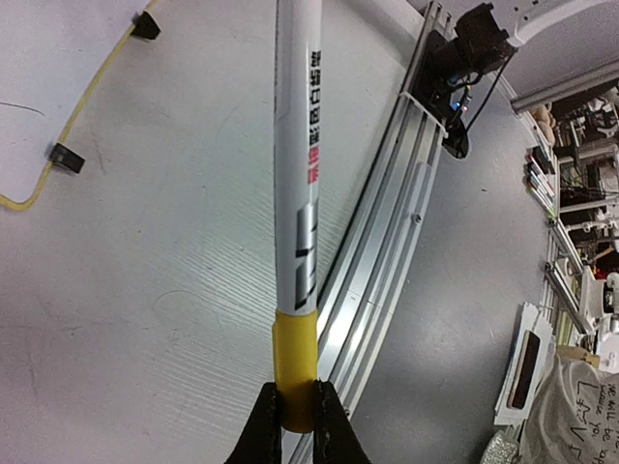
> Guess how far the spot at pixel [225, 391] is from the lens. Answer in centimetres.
27.0 cm.
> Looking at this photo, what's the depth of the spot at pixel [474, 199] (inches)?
18.4 in.
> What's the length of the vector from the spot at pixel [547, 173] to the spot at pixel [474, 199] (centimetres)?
39.6 cm.
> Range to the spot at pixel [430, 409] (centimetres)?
37.0 cm.
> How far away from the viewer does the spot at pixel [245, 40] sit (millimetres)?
332 mm.
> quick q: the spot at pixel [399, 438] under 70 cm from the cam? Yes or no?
Yes.
